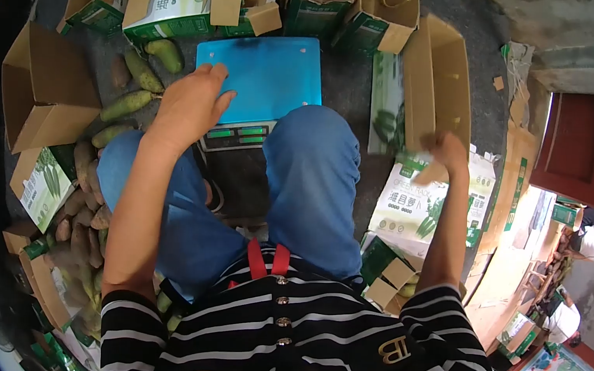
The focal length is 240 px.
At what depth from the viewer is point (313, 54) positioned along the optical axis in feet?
1.835

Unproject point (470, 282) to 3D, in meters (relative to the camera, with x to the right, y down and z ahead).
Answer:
(0.979, 0.565, 1.024)

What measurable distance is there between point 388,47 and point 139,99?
0.692 meters

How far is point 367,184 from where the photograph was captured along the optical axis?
2.532ft

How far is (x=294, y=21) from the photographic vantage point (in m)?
0.503

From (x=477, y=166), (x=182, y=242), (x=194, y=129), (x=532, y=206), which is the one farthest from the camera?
(x=532, y=206)

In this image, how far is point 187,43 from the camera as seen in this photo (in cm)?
58.0

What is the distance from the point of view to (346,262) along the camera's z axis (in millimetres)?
416

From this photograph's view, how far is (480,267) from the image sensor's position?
1.002 meters

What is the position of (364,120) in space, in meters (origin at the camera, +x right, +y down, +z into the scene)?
(0.213, -0.208, 0.719)

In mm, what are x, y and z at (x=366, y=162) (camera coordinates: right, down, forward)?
(225, -76, 755)

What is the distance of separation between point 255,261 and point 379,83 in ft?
1.902

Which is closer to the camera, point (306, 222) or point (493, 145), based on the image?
point (306, 222)

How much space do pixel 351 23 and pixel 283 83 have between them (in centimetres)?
23.2

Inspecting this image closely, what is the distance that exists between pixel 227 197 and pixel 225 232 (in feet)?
1.063

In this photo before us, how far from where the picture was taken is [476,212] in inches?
34.99

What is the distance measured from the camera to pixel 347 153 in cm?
31.9

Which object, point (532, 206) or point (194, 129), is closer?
point (194, 129)

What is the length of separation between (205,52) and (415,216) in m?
0.888

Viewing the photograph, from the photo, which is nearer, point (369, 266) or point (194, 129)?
point (194, 129)

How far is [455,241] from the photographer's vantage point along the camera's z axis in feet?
1.119

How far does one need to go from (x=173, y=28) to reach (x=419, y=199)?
99.9 centimetres

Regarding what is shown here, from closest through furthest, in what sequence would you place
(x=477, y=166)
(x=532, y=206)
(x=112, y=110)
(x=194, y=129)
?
1. (x=194, y=129)
2. (x=112, y=110)
3. (x=477, y=166)
4. (x=532, y=206)
